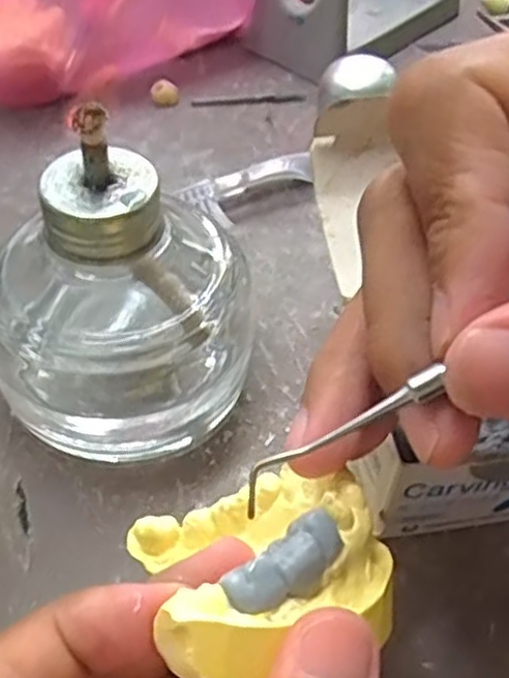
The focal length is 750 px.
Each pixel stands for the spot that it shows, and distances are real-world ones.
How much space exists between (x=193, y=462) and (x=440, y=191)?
0.112 meters

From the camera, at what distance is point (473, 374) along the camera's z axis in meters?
0.118

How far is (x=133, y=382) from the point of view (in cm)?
19.3

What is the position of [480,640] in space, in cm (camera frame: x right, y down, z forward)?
(5.5, 7.4, 17.8)

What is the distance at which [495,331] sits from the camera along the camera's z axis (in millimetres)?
118

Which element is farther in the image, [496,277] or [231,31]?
[231,31]

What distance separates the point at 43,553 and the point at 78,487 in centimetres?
2.1

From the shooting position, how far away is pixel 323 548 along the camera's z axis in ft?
0.430

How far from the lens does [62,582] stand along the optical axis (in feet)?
0.602

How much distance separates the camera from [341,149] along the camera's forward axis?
0.227m

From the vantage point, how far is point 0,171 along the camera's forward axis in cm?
30.0

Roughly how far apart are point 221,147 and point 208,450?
0.148 meters

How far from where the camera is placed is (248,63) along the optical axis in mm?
362

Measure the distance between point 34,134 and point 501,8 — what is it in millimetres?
227

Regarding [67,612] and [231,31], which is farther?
[231,31]

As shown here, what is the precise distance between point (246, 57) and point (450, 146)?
260 millimetres

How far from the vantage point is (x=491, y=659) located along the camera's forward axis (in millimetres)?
174

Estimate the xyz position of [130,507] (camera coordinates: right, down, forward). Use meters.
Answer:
(-0.034, 0.047, 0.199)

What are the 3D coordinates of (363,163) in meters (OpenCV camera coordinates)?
(0.031, -0.048, 0.226)
